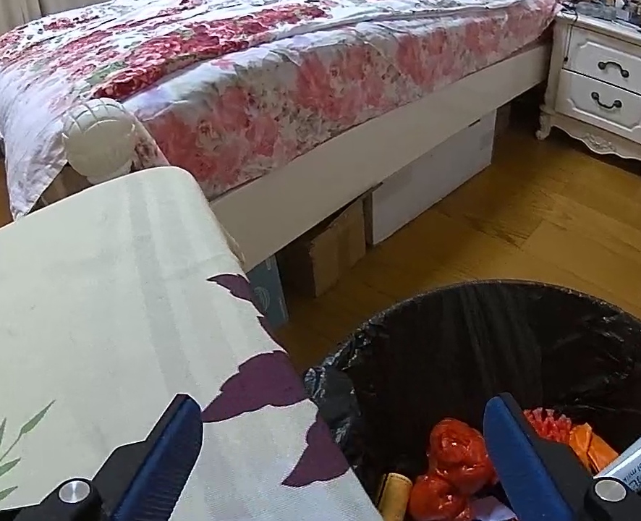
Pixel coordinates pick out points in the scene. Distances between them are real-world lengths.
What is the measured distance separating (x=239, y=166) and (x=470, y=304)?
490mm

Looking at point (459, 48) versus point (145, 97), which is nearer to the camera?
point (145, 97)

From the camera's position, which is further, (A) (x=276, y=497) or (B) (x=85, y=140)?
(B) (x=85, y=140)

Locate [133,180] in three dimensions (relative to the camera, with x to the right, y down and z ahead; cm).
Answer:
(-14.1, -6.1, 31.3)

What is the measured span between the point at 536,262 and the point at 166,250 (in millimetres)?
1102

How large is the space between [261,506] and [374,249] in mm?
1084

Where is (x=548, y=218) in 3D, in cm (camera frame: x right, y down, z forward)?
(70.6, -14.0, 126.1)

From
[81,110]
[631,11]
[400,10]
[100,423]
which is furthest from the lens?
[631,11]

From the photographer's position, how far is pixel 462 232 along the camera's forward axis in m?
1.234

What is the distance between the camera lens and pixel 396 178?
1.127 m

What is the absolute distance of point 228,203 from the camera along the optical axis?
0.708 metres

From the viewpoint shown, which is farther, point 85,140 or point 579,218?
point 579,218

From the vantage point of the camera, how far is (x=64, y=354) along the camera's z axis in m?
0.188

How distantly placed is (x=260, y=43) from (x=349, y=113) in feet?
0.755

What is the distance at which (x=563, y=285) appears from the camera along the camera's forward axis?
1047 millimetres

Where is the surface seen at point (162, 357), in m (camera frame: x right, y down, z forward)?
(-0.070, 0.042, 0.185)

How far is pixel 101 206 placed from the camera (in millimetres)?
287

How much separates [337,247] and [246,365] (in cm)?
87.5

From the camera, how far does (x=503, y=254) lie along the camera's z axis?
1156mm

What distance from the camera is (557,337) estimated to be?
291mm

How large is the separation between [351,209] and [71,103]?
667 mm

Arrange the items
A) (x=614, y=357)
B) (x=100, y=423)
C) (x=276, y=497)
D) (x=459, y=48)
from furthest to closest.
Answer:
(x=459, y=48)
(x=614, y=357)
(x=100, y=423)
(x=276, y=497)

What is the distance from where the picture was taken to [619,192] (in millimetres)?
1351
